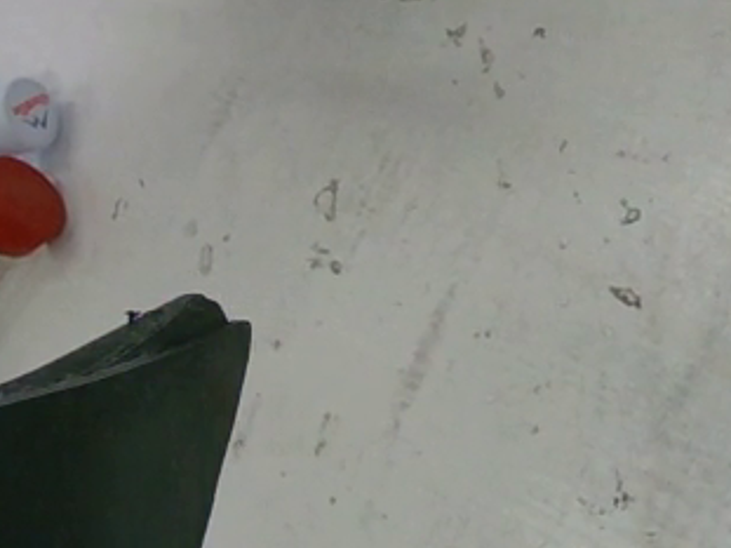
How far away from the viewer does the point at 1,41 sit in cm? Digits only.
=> 52.5
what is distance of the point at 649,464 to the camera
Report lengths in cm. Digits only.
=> 26.5
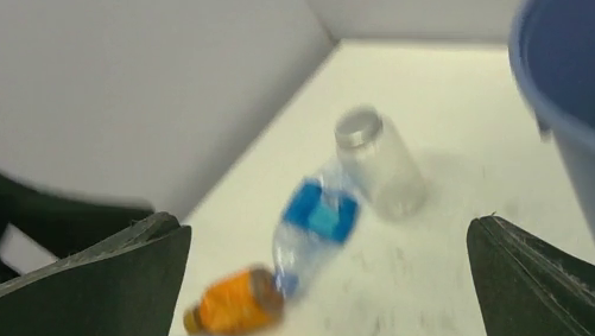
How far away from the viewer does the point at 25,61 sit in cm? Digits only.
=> 70.1
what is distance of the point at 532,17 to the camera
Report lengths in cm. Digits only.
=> 29.2
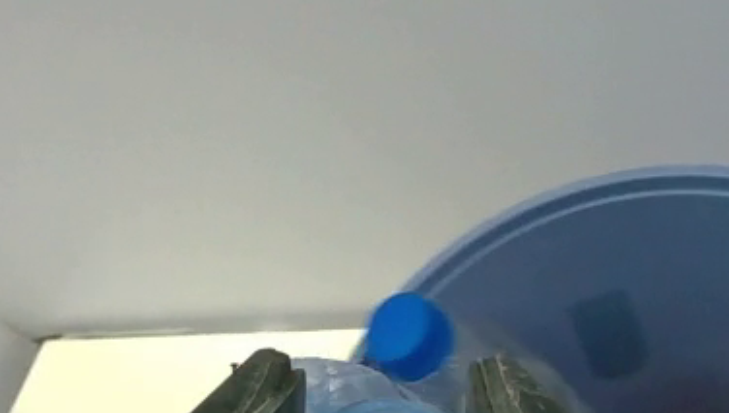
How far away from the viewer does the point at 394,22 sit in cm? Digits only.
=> 46.2
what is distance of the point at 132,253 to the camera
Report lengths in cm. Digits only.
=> 72.5
